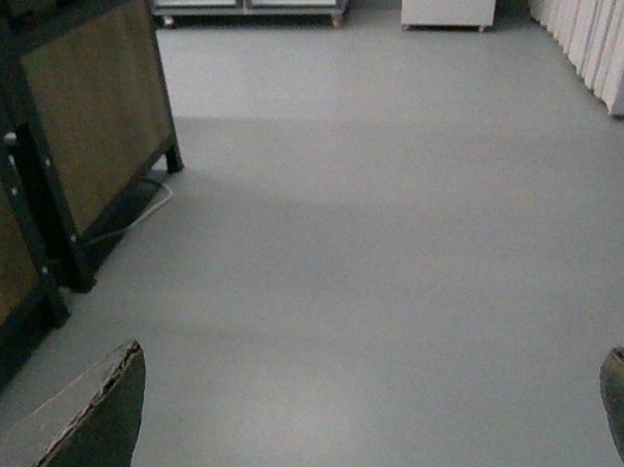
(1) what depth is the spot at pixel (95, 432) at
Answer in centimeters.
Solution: Somewhere near 8.1 centimeters.
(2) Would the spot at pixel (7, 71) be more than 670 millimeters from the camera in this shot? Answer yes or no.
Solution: Yes.
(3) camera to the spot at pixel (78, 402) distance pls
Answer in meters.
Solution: Its depth is about 0.080 meters.
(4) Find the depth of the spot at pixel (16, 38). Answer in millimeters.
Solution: 1068 millimeters, roughly.
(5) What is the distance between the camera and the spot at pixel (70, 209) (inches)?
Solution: About 48.9 inches.
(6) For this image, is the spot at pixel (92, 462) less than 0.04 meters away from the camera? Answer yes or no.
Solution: No.
